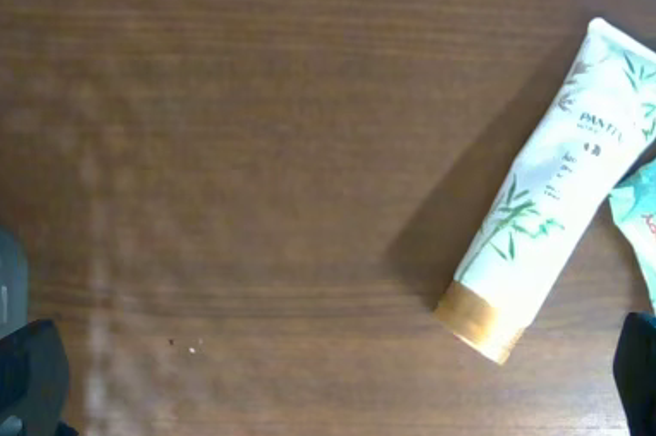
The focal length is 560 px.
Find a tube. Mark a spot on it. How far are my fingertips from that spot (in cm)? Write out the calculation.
Where the fingertips would meet: pixel (339, 348), depth ~ 9.5 cm
Tube: pixel (627, 90), depth ~ 33.1 cm
Forward = object depth - fingertip depth = 33.1 - 9.5 = 23.6 cm
Right of the fingertips ~ 16.9 cm
Down from the fingertips ~ -7.0 cm
Total distance = sqrt(forward**2 + right**2 + down**2) = sqrt(23.6**2 + 16.9**2 + (-7.0)**2) = 29.9 cm
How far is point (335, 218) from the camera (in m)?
0.353
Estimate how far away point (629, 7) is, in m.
0.359
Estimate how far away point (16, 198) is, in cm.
35.1
